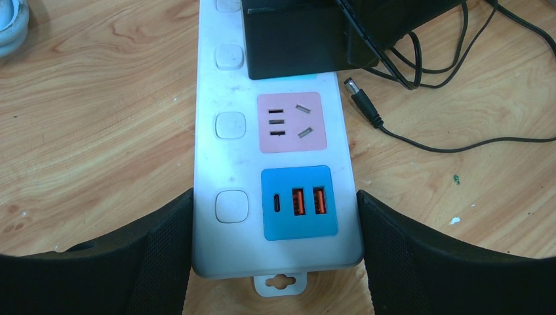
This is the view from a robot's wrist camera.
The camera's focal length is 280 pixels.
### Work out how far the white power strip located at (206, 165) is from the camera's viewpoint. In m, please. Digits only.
0.137

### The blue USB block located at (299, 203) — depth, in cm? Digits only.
13.3

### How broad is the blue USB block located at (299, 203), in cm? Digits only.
3.4

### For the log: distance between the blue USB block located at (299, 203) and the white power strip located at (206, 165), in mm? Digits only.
49

